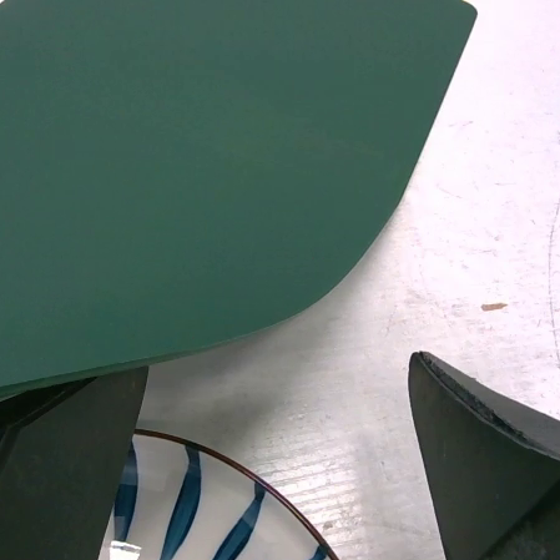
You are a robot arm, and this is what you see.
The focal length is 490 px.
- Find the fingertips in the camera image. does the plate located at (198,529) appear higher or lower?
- lower
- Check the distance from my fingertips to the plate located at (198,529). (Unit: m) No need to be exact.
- 0.08 metres
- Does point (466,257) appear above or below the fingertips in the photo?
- above
